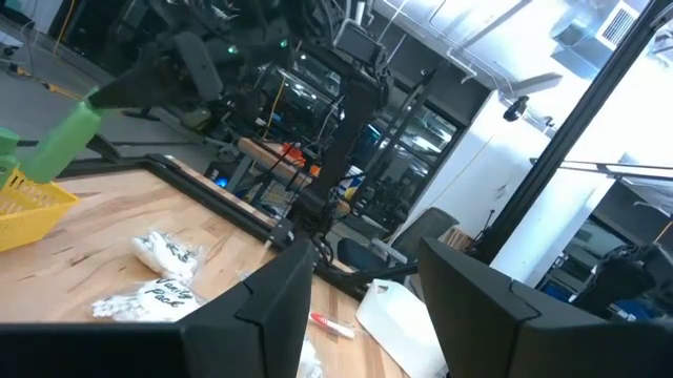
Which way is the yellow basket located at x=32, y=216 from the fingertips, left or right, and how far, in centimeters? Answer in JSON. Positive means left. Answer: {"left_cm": 30}
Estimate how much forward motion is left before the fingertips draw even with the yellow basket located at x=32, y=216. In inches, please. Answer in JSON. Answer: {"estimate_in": 8}
